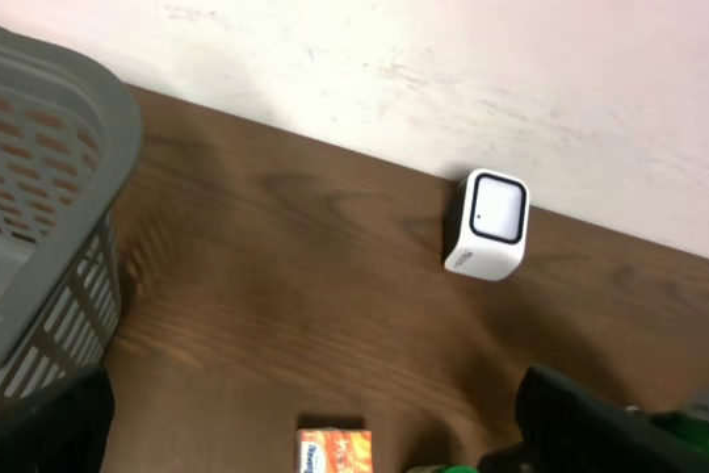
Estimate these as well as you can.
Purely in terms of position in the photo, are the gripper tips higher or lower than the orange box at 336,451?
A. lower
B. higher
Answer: B
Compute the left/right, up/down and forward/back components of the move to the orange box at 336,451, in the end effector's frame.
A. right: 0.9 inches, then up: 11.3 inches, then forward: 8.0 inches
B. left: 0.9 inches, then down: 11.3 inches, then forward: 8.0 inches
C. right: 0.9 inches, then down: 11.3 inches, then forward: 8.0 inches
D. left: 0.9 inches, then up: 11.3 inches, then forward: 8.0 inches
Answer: C
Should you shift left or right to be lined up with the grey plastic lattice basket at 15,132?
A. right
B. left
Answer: B
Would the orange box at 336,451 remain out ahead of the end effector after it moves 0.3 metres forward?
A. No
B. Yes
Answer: A
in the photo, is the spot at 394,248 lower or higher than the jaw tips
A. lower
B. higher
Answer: B
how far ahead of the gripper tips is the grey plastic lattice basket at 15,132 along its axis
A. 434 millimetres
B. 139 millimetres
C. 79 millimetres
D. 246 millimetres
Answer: D
